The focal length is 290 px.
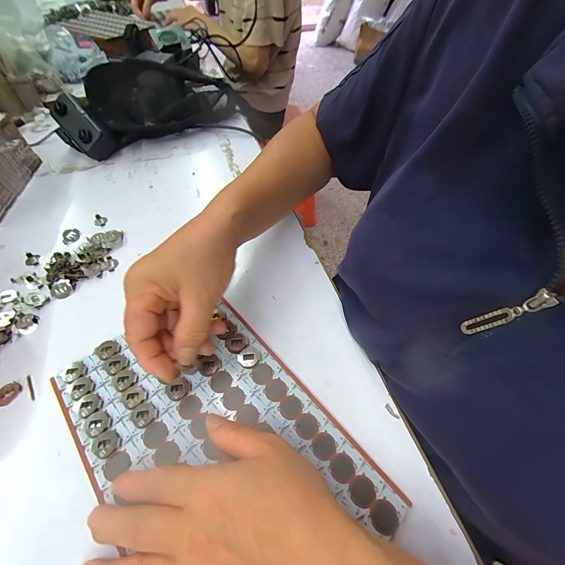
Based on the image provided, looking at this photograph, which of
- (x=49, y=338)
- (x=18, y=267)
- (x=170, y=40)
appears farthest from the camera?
(x=170, y=40)

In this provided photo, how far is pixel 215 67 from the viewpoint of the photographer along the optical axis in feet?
2.390

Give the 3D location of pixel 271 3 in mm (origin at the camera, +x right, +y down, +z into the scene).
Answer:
(-31, -754, 773)

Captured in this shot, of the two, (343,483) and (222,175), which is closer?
(343,483)

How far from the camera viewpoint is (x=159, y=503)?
174mm

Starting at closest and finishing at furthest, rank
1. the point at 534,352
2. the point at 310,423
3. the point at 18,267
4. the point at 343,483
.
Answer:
the point at 534,352 < the point at 343,483 < the point at 310,423 < the point at 18,267

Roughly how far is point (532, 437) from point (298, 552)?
12.8 centimetres

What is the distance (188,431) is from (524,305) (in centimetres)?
23.6

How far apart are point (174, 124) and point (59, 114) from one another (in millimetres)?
160

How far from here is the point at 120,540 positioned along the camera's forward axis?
0.547 ft

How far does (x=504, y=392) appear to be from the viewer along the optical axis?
14.8cm

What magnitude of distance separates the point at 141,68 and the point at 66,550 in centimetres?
63.9

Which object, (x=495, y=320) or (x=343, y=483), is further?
(x=343, y=483)

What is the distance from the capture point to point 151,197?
397 millimetres

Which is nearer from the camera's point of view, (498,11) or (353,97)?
(498,11)

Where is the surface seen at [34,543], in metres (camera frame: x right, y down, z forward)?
(-0.164, 0.173, 0.189)

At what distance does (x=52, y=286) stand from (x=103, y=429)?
0.172 m

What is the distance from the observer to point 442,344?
18.0 centimetres

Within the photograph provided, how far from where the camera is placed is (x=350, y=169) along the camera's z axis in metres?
0.305

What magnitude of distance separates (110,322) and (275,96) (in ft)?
3.207

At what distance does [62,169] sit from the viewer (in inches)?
17.16

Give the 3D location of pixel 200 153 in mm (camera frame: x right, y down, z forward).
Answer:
(-132, -209, 462)

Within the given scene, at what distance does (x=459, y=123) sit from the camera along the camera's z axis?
0.575ft
